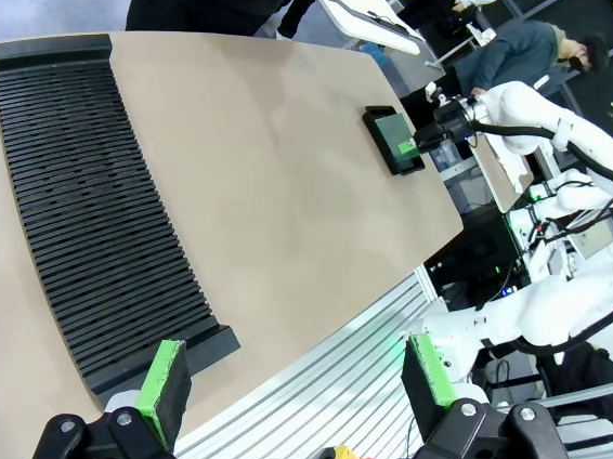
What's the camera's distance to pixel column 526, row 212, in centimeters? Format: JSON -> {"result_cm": 185.6}
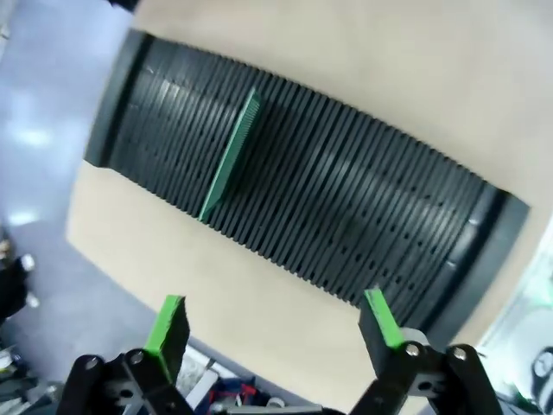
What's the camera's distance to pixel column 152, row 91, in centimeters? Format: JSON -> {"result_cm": 33.2}
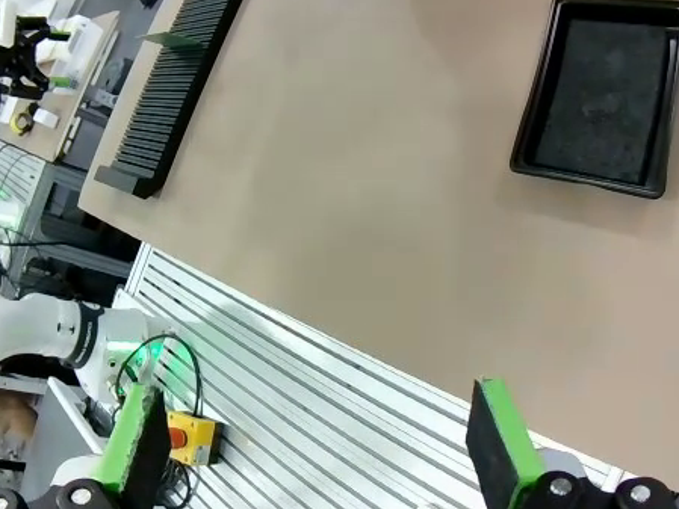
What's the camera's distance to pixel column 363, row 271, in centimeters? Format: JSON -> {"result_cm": 56.5}
